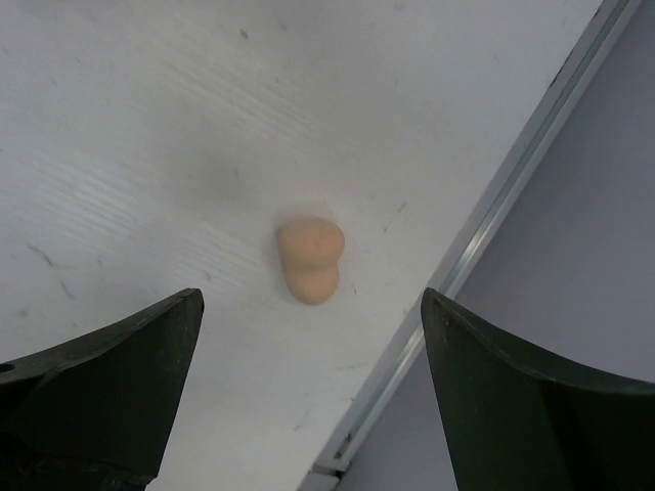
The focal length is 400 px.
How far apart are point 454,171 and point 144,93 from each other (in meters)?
0.195

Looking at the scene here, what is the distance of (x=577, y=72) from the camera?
0.286m

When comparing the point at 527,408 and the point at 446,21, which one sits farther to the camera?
the point at 446,21

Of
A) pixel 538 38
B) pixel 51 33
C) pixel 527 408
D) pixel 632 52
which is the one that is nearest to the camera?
pixel 527 408

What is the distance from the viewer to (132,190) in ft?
0.708

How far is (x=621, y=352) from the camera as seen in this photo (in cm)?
23.5

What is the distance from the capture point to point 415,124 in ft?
0.830

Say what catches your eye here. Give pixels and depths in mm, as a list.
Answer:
- sponge (310, 260): 227 mm

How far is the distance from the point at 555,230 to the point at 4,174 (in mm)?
345

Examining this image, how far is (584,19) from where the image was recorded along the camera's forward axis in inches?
10.41

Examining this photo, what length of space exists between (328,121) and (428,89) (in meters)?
0.068

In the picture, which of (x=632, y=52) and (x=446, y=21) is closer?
(x=446, y=21)

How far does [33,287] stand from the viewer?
0.712 feet

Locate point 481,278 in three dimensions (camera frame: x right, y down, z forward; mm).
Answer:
(125, 22, 326)

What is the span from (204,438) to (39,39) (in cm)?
25.7

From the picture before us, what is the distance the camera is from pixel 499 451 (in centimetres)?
8.1

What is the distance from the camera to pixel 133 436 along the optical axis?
0.097 metres

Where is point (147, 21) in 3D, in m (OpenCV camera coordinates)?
(-0.087, -0.111, 0.192)
